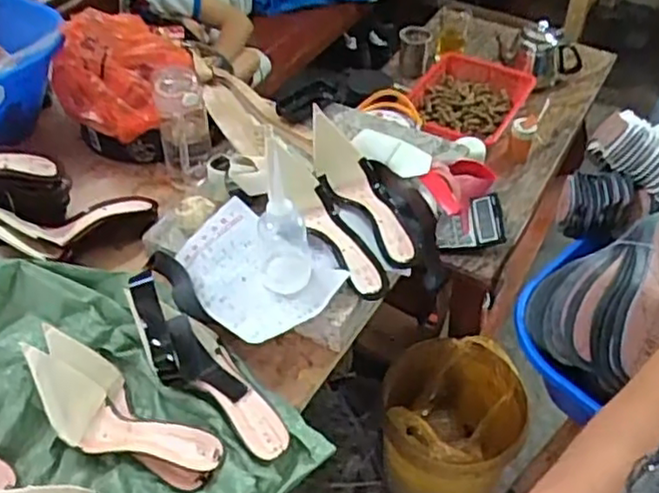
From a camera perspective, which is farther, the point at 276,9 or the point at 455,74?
the point at 276,9

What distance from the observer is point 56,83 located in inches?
42.36

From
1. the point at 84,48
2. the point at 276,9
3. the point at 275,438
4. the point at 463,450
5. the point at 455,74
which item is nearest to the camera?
the point at 275,438

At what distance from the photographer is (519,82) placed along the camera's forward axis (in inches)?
62.90

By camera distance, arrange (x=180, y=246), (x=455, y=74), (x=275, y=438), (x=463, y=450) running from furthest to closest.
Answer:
(x=455, y=74) → (x=463, y=450) → (x=180, y=246) → (x=275, y=438)

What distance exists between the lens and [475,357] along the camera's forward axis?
4.483 ft

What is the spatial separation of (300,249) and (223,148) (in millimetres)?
276

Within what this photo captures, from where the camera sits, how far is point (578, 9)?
2.48 metres

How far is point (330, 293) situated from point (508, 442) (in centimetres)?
66.8

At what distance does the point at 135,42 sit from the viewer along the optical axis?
3.493 ft

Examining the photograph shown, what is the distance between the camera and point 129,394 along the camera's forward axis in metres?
0.80

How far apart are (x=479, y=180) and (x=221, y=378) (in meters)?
0.46

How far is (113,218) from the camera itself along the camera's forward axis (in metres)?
0.93

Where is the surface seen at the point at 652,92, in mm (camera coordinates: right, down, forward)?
(1137, -543, 2432)

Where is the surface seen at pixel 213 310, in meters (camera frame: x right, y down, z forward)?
(-0.137, 0.075, 0.816)

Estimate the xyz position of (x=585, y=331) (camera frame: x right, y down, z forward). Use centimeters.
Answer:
(32.2, 10.8, 86.8)

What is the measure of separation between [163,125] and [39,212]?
20.6 cm

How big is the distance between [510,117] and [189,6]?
898mm

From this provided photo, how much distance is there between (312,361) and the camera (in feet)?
2.73

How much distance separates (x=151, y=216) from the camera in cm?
94.5

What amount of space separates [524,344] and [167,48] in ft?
2.29

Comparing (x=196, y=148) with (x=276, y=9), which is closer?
(x=196, y=148)

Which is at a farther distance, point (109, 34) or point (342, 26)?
point (342, 26)
